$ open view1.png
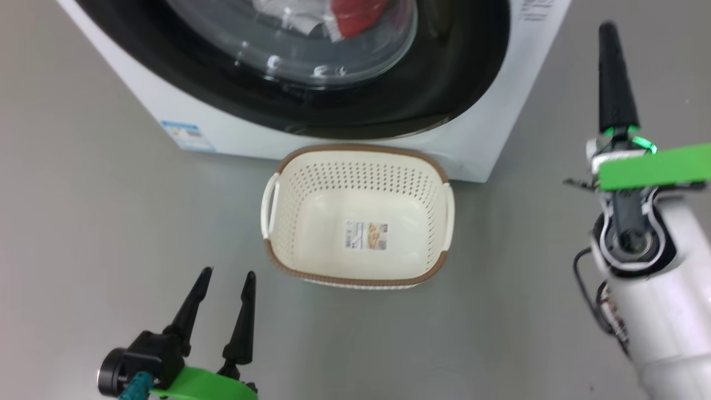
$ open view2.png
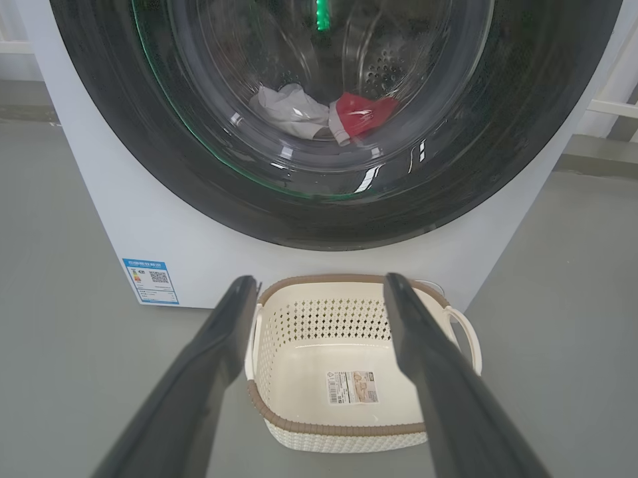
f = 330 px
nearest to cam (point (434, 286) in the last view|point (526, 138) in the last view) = point (526, 138) in the last view
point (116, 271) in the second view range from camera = 0.664 m
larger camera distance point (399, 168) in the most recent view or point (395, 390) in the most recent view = point (395, 390) in the most recent view
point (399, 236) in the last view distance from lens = 0.447 m
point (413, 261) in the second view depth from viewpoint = 0.516 m
